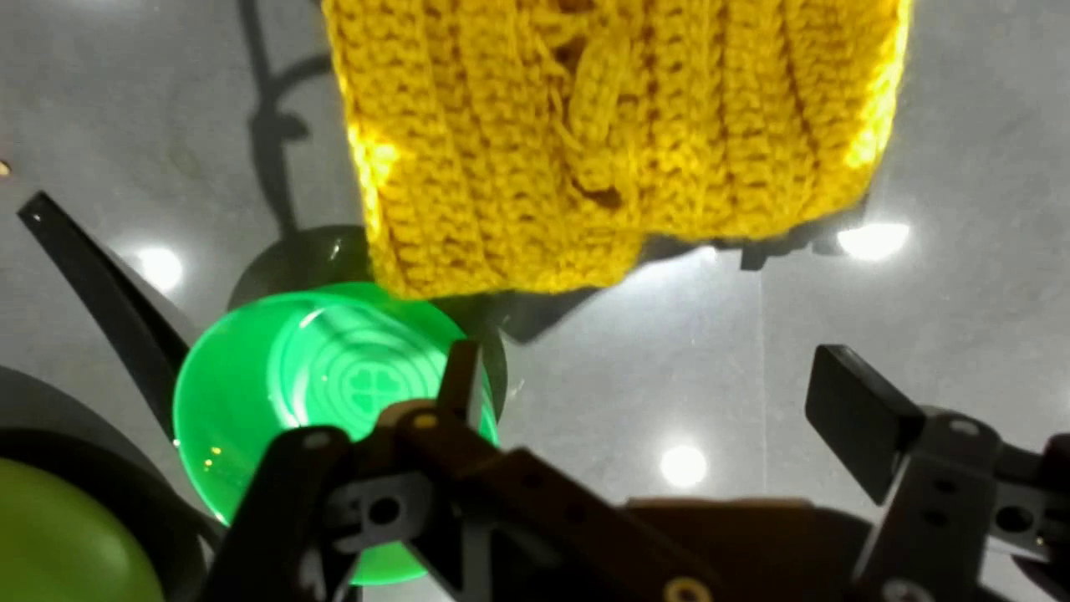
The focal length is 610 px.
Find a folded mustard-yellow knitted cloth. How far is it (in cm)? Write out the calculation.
Location: (619, 142)
Endpoints: (352, 148), (883, 148)
Span in the image = 883 - 352 = 531 px
True span ~ 15.8 cm
Depth = focal length * true span / span in the image = 610 * 15.8 / 531 = 18.2 cm
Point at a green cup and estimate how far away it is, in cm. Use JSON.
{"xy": [352, 367], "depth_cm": 25.0}
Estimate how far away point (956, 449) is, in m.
0.11
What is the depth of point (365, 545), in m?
0.11
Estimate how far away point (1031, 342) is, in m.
0.23
